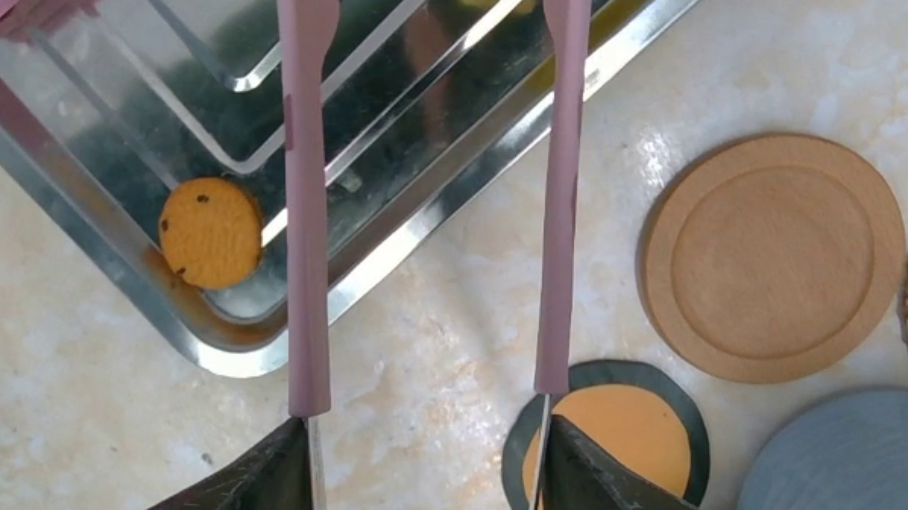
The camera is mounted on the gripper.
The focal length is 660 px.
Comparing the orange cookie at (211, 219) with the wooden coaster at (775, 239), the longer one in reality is the wooden coaster.
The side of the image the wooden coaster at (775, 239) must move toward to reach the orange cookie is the left.
